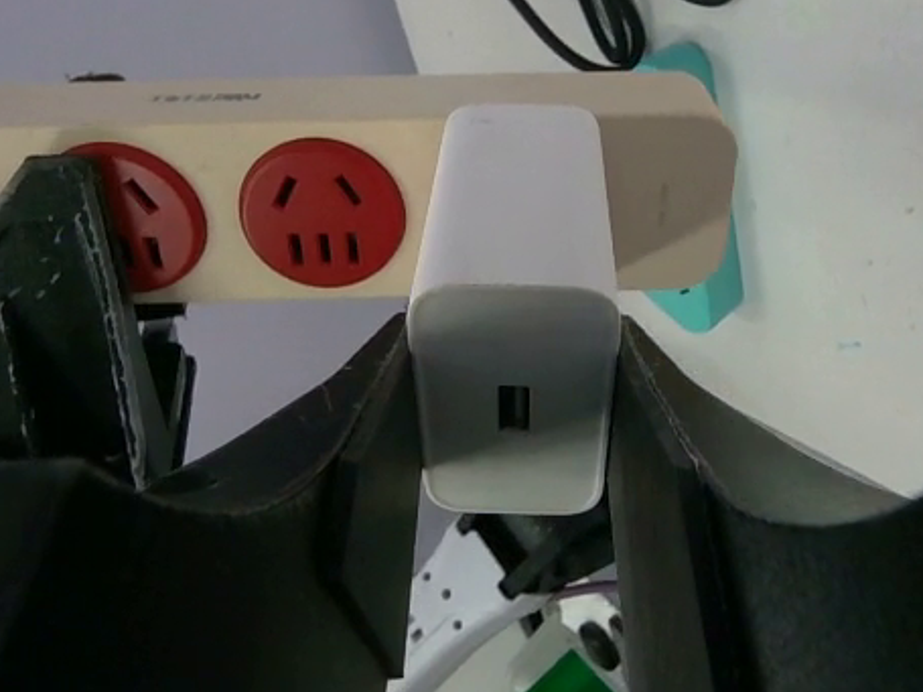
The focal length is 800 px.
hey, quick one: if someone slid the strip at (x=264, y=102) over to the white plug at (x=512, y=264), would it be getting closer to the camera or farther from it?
closer
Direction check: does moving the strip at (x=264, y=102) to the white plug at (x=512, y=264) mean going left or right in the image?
right
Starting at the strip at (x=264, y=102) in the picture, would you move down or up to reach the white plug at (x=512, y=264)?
down
